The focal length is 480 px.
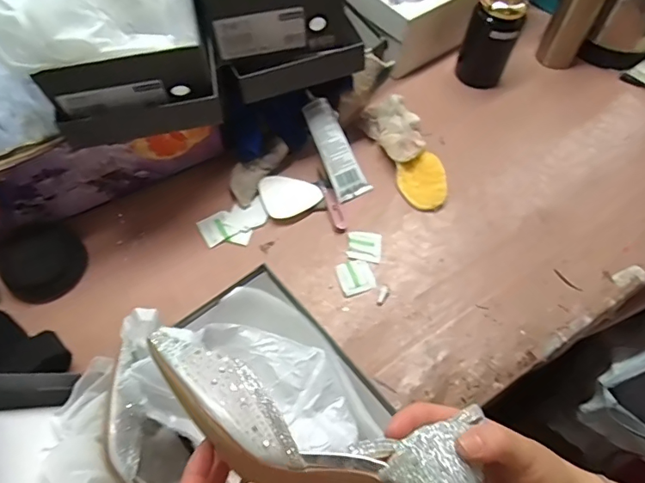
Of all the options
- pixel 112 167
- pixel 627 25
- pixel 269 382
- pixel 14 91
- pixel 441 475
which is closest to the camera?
pixel 441 475

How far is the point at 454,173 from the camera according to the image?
0.69 metres

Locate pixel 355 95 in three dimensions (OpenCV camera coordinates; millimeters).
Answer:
(46, -201, 665)

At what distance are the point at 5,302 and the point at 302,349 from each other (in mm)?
375

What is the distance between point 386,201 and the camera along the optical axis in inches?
26.36

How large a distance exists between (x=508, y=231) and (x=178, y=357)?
1.589 ft

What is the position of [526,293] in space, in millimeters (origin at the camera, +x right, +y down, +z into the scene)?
(252, 64, 596)

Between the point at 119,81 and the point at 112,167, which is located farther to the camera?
the point at 112,167

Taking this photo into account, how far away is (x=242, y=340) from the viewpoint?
448 millimetres

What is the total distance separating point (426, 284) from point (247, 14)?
1.233 feet

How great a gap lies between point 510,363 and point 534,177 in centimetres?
29.7

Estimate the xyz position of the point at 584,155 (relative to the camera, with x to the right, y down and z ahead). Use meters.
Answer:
(0.387, -0.126, 0.712)

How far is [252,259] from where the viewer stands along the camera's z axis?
0.61 metres

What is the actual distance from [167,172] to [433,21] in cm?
46.4

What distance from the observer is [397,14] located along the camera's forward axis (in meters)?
0.70

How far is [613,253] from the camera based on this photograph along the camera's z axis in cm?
63.4

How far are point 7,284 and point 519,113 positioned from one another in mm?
762

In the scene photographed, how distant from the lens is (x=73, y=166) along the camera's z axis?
1.858 feet

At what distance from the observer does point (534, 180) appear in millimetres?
705

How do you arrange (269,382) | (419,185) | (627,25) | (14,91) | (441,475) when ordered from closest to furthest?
(441,475), (269,382), (14,91), (419,185), (627,25)

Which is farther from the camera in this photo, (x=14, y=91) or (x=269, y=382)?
(x=14, y=91)

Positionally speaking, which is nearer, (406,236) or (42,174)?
(42,174)

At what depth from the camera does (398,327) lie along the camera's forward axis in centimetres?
57.1
